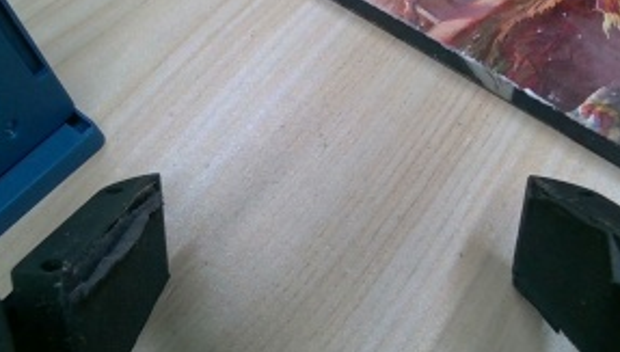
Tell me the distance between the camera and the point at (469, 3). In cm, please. It's 13.3 cm away.
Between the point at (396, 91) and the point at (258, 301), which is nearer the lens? The point at (258, 301) sits closer.
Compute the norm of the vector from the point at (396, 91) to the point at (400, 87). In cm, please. Around 0.2 cm.
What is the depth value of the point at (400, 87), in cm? Depth: 13.0 cm.
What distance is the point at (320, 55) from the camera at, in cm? Roughly 13.6 cm.
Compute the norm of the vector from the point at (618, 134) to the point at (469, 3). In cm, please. About 5.3 cm apart.
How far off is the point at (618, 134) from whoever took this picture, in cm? It's roughly 11.5 cm from the lens.
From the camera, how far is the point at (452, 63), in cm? 13.1 cm.
